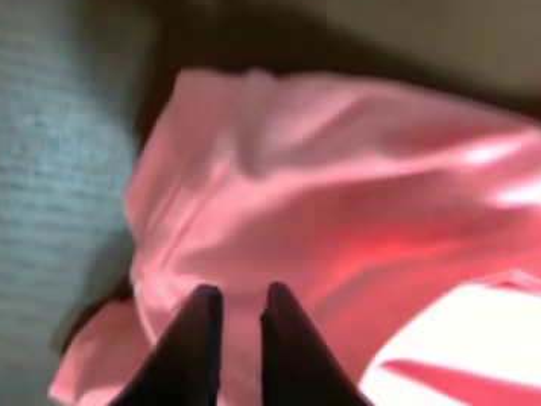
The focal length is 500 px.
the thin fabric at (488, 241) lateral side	right
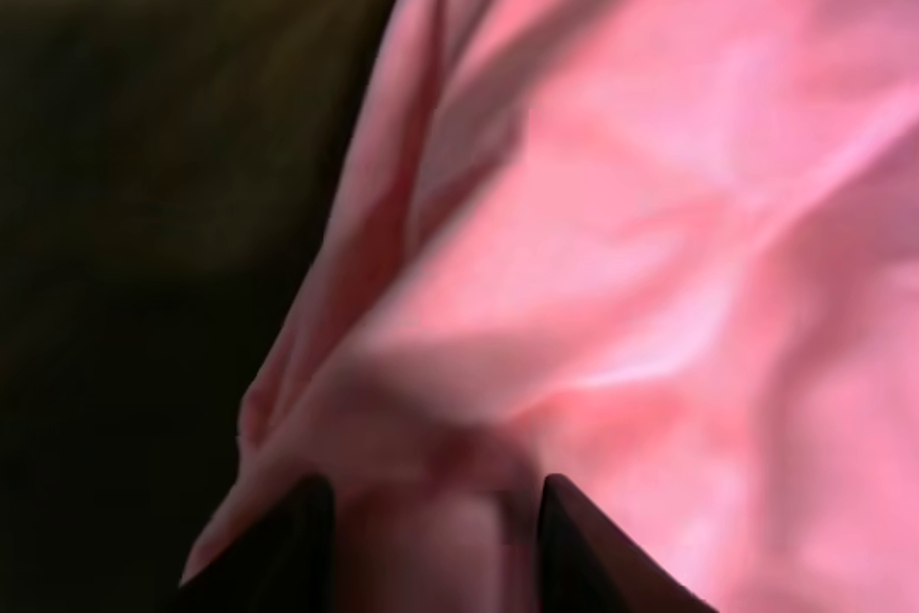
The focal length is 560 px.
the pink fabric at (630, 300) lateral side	right
